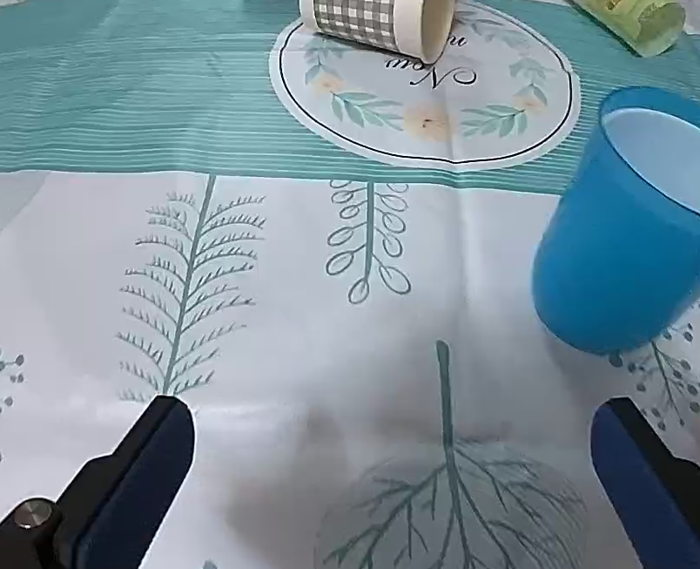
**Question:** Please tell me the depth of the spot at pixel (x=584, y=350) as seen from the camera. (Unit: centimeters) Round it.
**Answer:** 21 centimeters

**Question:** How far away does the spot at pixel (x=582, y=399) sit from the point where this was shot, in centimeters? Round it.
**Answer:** 20 centimeters

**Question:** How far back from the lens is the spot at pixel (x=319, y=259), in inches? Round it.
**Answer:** 9 inches

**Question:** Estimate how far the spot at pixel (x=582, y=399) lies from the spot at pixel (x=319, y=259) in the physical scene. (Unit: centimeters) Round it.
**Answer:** 13 centimeters

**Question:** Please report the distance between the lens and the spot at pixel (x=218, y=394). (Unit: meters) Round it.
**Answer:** 0.20 meters

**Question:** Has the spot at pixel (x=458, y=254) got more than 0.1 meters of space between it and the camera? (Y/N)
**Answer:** Y

